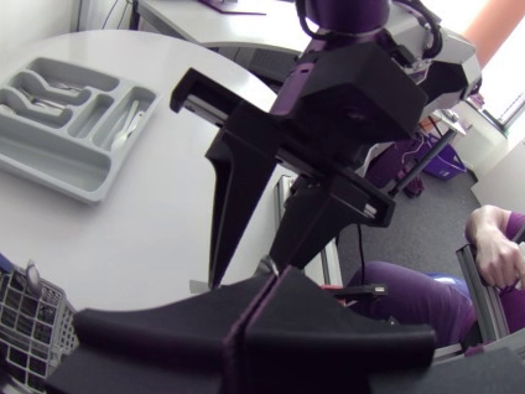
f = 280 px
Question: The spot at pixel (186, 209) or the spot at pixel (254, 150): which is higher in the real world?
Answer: The spot at pixel (254, 150)

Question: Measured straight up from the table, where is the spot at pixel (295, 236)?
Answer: 24.0 cm

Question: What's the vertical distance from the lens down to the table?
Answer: 35.8 cm

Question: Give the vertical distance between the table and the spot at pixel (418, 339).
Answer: 32.8 cm

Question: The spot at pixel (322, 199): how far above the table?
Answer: 25.9 cm

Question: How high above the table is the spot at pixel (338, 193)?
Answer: 26.2 cm

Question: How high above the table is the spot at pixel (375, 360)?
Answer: 32.3 cm

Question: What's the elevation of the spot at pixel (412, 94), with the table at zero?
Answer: 33.2 cm

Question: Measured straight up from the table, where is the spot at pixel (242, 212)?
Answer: 24.7 cm

